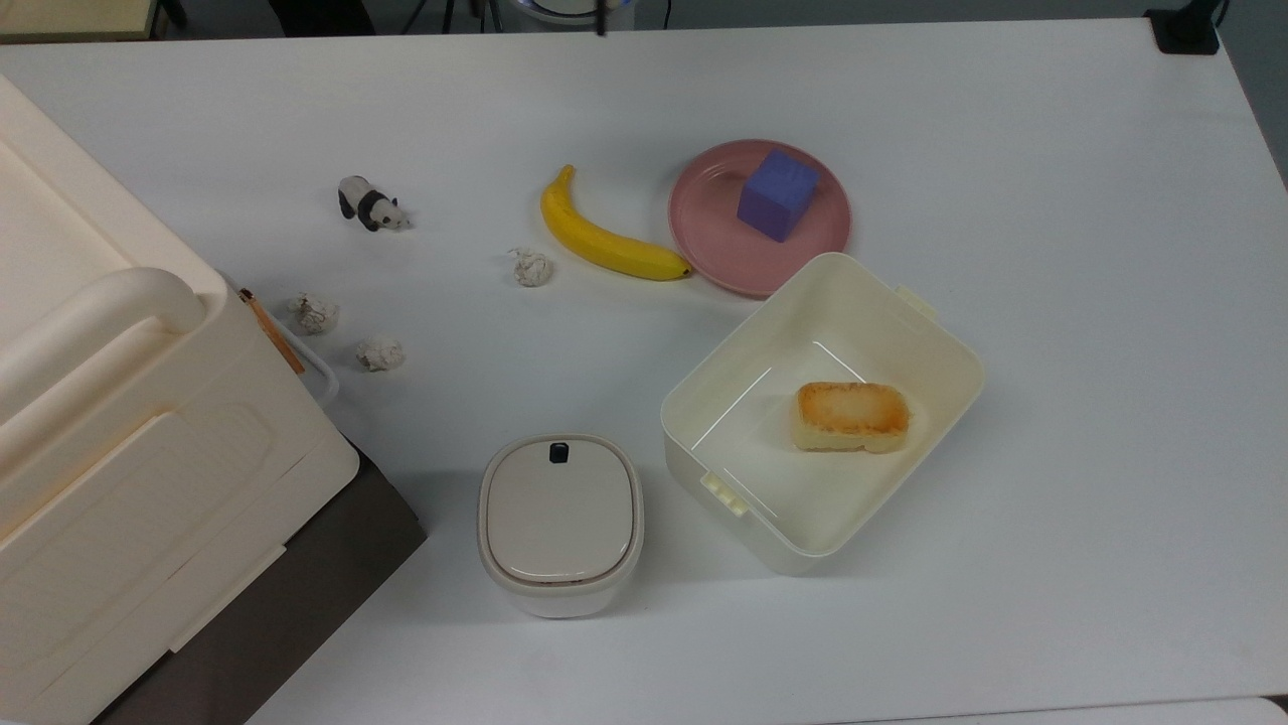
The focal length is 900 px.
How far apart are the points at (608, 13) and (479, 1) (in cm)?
9.7
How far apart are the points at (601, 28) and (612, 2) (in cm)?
2.2
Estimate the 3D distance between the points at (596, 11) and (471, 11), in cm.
9.4
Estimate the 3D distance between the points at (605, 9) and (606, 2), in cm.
0.7
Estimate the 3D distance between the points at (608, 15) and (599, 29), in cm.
1.2
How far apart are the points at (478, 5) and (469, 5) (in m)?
0.008
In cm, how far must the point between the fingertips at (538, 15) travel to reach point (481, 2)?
4.3
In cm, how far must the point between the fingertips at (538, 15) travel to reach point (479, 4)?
4.4
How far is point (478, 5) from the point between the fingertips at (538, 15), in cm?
4.4
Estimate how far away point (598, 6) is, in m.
0.63
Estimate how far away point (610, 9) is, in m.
0.63
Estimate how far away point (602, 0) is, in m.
0.63
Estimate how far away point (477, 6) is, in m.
0.65
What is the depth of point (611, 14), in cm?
63.6
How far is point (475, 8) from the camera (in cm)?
64.7
